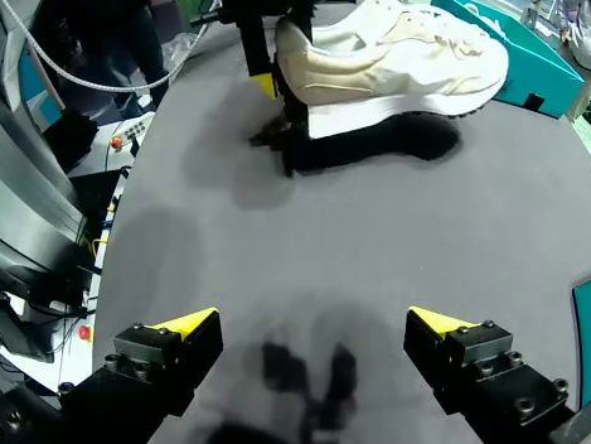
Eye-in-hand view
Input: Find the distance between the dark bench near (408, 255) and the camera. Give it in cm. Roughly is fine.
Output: 25
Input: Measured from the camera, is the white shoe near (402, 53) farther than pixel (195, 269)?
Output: No
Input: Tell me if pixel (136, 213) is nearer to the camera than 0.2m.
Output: No
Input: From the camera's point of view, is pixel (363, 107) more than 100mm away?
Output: Yes
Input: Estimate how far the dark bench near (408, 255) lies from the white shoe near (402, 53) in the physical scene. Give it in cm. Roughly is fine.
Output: 20
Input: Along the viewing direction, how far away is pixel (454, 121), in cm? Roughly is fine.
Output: 35
